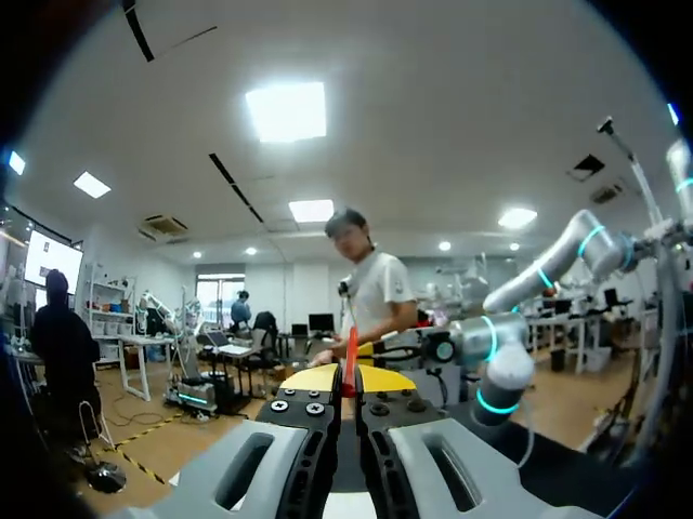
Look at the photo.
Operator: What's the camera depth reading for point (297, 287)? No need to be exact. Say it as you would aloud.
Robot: Five hundred four centimetres.
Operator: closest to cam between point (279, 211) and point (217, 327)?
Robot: Point (279, 211).
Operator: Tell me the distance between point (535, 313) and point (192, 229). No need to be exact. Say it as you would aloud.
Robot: Seven hundred sixty-one centimetres.
